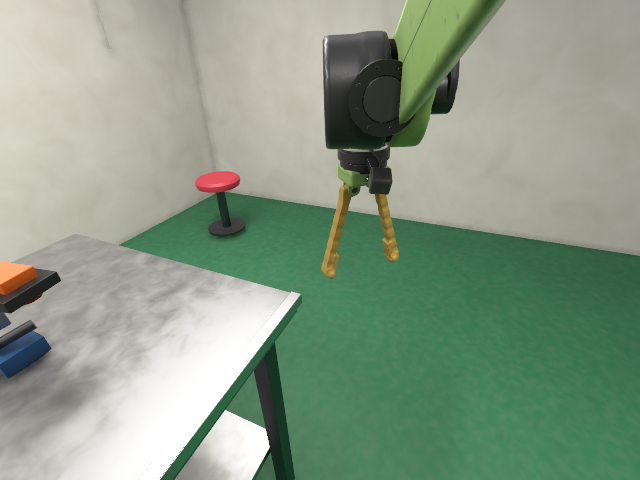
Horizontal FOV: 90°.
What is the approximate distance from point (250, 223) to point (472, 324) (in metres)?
2.117

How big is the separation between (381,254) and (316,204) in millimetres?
1129

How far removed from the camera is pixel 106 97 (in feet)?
8.329

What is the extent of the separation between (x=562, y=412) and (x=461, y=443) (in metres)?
0.505

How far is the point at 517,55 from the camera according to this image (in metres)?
2.185

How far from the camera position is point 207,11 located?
2.938 meters

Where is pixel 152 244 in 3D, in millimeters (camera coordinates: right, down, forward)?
(-1486, 40, 2845)

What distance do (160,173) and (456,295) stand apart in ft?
9.292

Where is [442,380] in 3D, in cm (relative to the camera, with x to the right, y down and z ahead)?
(60.2, 69.1, 157.7)

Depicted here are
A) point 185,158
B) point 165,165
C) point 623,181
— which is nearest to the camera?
point 623,181

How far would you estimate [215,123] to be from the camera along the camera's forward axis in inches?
137.38

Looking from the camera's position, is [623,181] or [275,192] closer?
[623,181]

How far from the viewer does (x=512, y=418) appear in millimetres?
1404

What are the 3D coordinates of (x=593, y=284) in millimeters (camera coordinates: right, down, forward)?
(1847, 301, 2166)

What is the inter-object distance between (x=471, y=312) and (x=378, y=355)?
27.26 inches

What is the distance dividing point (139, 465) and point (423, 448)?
119.5cm

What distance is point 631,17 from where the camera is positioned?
1.892 m

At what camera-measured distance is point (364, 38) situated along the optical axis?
10.31 inches

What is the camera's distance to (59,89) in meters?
2.246

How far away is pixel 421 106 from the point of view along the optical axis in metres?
0.259

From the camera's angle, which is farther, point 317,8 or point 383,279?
point 317,8

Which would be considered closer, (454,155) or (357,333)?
(357,333)

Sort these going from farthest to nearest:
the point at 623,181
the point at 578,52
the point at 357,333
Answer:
1. the point at 623,181
2. the point at 578,52
3. the point at 357,333
